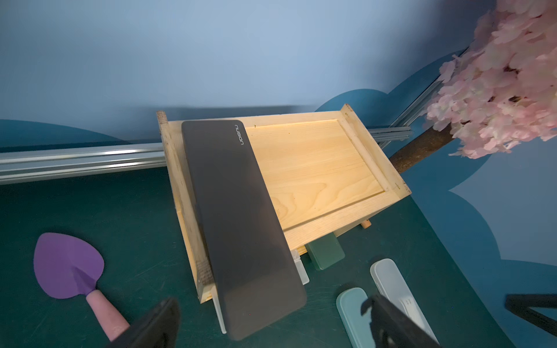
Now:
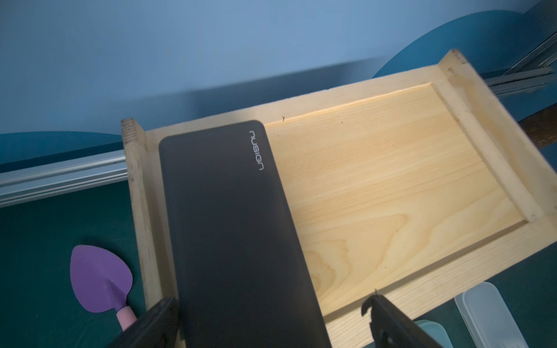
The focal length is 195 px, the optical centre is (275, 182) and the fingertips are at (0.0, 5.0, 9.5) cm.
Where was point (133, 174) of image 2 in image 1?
[168, 140]
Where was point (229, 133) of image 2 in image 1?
[223, 124]
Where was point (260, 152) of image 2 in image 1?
[241, 136]
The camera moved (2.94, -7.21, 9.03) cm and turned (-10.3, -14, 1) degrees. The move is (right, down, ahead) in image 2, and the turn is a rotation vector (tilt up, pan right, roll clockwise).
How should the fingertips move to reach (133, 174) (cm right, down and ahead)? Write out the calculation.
Same point in image 1: (168, 140)
Lens distortion: small
With the camera's turn undone = (168, 140) rotated by (10.3, 14, -1) degrees = (219, 109)
Parallax in x = 219 - 133 = 86 px
Pixels from centre = 219 - 275 = -56 px
Depth = (focal length * move right - pixels from centre * move ahead) / parallax = (195 * 2.94 - (-56) * 9.03) / 86 = (573.3 - (-505.68)) / 86 = 1078.98 / 86 = 12.5 cm
Right of the camera = (x - centre x) * depth / focal length = (133 - 275) * 12.5 / 195 = -9.1 cm
Down from the camera = (y - centre y) * depth / focal length = (174 - 182) * 12.5 / 195 = -0.5 cm
Offset = (right, down, depth) - fingertips = (-9.1, -0.5, 12.5) - (0.0, 5.0, 9.5) = (-9.1, -5.5, 3.0) cm
Between the fingers? no
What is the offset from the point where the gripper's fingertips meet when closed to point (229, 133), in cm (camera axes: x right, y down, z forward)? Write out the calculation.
Same point in image 1: (223, 124)
Lens distortion: small, but non-square pixels can throw off triangulation
Depth ≈ 13.2 cm
Right of the camera ≈ -3.1 cm
Down from the camera ≈ -3.1 cm
Offset = (right, down, depth) - fingertips = (-3.1, -3.1, 13.2) - (0.0, 5.0, 9.5) = (-3.1, -8.1, 3.7) cm
Between the fingers? no
